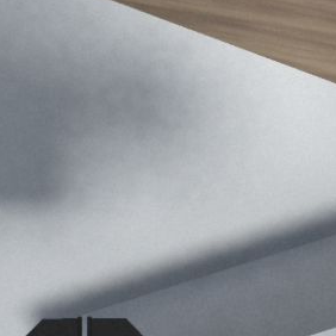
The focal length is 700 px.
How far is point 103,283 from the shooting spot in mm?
199

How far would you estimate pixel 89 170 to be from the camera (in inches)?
7.30

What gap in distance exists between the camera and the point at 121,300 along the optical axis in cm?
20.2

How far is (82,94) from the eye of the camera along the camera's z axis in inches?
6.96

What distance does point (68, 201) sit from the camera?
0.617 feet

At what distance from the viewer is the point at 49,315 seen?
201 mm

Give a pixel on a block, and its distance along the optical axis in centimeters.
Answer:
[323, 329], 16.9 centimeters

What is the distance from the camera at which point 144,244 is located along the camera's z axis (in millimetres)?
196

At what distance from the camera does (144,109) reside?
0.180 m
